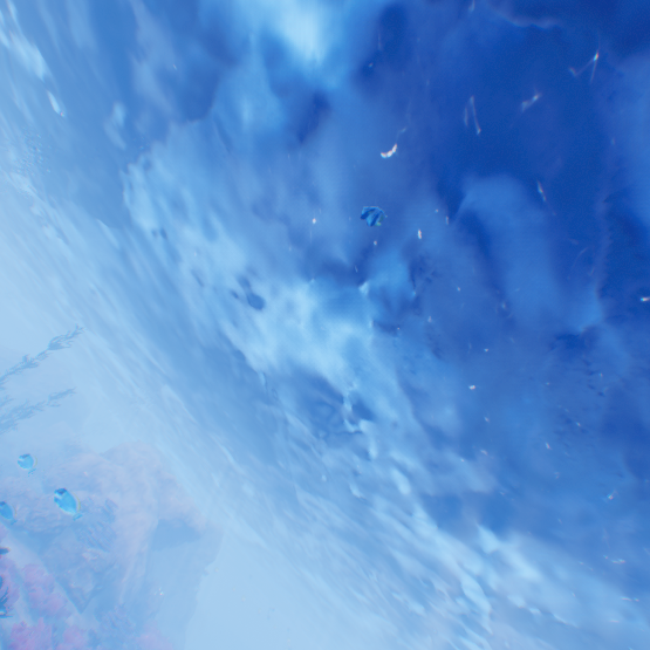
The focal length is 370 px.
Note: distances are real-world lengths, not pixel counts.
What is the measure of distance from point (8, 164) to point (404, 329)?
26.4 meters

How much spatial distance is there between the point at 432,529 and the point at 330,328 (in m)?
10.0

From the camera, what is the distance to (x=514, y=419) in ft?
31.8

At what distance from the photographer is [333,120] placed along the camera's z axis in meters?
8.14

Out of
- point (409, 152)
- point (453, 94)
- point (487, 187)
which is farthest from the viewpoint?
point (409, 152)

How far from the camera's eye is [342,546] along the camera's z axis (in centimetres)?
2405

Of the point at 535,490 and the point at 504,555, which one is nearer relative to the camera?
the point at 535,490

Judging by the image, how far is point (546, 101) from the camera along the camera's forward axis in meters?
5.90

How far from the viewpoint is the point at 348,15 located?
6868 mm

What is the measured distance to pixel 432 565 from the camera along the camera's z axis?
17.4 meters

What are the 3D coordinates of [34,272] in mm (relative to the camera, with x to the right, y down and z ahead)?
(-27636, -4956, 34774)

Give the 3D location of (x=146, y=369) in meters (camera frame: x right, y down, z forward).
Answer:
(-14.26, 3.60, 29.37)

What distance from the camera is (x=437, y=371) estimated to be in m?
10.4

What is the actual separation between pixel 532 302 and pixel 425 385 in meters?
4.13

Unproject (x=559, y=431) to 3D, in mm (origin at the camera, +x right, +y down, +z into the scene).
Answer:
(5567, 2558, 9082)

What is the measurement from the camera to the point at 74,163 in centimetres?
1681

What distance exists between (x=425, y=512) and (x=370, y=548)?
26.7ft

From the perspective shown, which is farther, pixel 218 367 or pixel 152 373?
pixel 152 373

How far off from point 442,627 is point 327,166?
25.1m

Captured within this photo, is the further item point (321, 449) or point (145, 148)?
point (321, 449)

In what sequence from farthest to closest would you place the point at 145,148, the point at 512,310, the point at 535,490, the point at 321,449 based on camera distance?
the point at 321,449 > the point at 145,148 > the point at 535,490 > the point at 512,310

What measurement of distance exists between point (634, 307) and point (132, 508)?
2614 cm

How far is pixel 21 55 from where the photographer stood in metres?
14.4
